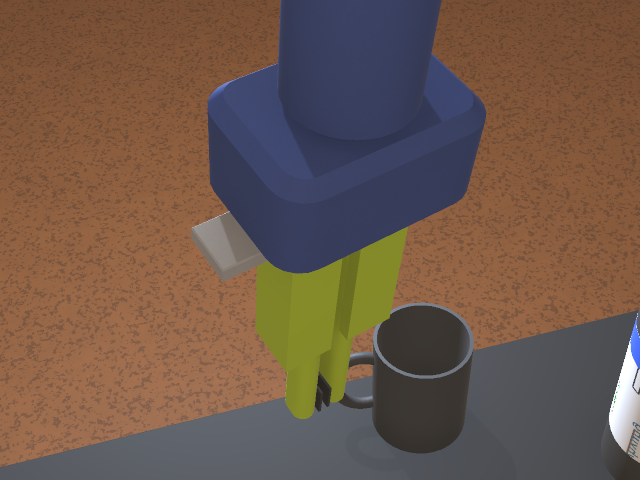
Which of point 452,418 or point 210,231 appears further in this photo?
point 452,418

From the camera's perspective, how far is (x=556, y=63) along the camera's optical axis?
7.705ft

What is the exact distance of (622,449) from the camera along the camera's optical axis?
0.787m

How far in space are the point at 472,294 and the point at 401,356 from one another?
0.966 m

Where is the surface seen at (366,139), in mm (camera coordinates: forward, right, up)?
(274, 13, 28)

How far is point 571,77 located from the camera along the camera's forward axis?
7.562 feet

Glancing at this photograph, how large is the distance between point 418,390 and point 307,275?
474 millimetres

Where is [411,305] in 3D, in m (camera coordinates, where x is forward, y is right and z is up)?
(0.825, 0.076, -0.054)

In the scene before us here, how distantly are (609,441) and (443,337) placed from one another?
0.516ft

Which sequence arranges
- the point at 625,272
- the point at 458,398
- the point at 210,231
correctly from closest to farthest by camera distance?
1. the point at 210,231
2. the point at 458,398
3. the point at 625,272

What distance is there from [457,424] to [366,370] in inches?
33.79

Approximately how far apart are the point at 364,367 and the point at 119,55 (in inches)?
44.76

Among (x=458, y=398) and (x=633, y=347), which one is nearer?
(x=633, y=347)

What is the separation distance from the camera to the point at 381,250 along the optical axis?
13.45 inches

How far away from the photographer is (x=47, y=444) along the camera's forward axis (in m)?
1.591

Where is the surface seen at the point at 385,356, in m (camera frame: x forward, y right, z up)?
(0.849, 0.056, -0.099)

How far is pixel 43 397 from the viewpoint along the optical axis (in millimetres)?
1661

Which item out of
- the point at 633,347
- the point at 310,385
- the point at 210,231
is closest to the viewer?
the point at 210,231

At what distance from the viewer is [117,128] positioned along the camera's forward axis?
2204 mm

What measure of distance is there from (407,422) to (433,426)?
22 mm

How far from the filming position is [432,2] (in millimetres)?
248

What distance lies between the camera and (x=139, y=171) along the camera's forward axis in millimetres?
2091

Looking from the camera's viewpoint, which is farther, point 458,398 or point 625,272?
point 625,272
